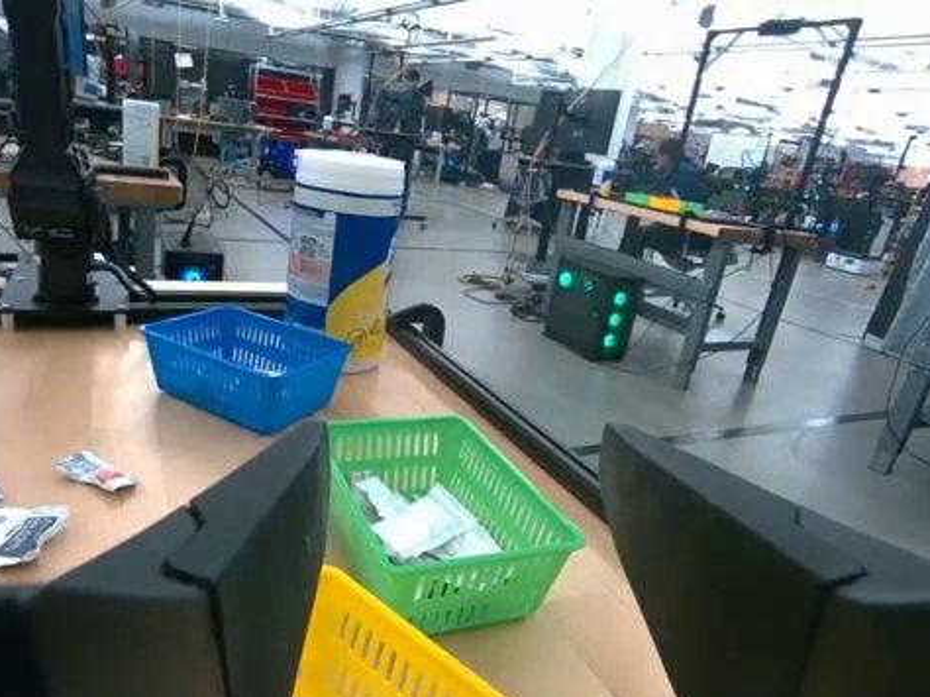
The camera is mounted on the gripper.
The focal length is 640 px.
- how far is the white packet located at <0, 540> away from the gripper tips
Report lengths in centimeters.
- around 35.4 centimetres
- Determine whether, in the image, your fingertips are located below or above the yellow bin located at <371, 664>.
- above
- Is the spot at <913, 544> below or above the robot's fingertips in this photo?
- below
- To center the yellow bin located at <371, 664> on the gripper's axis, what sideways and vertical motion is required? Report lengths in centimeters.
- left by 2.2 centimetres, down by 15.8 centimetres
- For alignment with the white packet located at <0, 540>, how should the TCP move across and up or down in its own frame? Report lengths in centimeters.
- left by 23.6 centimetres, down by 16.8 centimetres
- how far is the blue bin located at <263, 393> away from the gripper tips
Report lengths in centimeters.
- around 41.7 centimetres
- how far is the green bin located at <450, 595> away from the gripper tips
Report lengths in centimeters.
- around 25.1 centimetres
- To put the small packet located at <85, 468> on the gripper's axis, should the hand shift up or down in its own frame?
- down
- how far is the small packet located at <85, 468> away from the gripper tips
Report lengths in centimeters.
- around 41.1 centimetres
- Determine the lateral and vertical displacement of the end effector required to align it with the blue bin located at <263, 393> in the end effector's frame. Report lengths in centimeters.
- left by 11.9 centimetres, down by 15.2 centimetres
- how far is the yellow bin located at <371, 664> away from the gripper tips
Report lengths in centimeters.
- around 19.3 centimetres
